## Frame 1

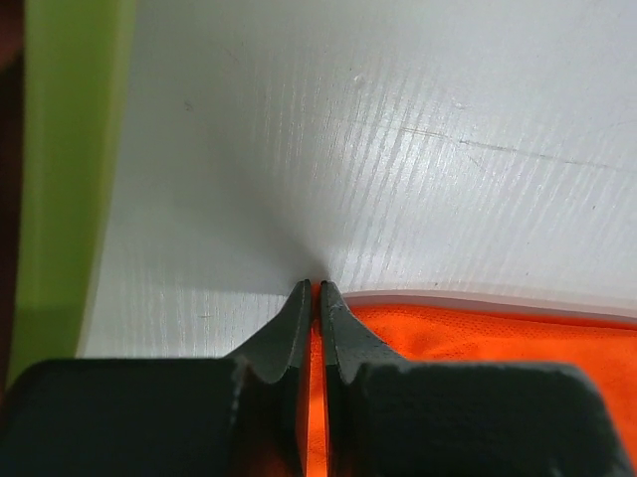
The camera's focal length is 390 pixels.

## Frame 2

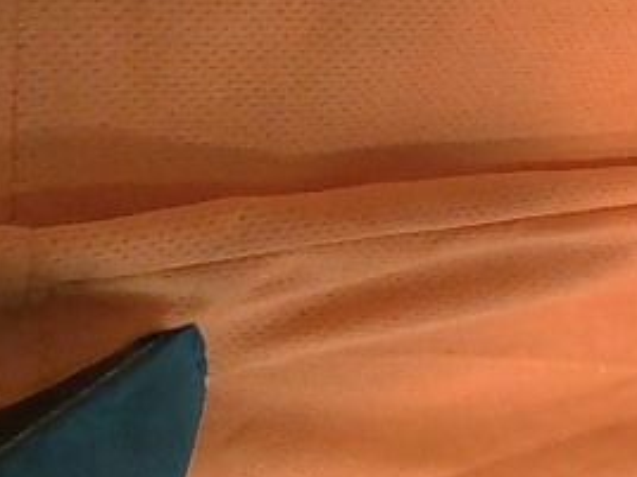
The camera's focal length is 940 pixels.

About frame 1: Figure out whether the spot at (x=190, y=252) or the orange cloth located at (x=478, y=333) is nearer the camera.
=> The spot at (x=190, y=252)
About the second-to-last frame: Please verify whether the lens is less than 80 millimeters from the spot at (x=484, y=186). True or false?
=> False
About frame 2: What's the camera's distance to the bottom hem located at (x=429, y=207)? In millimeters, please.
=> About 156 millimeters
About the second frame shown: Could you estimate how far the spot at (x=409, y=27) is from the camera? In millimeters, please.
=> About 143 millimeters
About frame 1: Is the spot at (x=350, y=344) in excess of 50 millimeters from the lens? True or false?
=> True
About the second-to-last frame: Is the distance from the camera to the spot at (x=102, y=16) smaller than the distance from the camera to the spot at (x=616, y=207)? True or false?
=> True
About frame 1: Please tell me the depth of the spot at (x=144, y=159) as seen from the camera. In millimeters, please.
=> About 124 millimeters
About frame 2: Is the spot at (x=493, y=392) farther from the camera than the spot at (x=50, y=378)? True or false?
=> True
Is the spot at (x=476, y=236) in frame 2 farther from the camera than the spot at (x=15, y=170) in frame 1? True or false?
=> True
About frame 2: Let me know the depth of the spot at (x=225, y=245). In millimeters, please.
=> About 143 millimeters
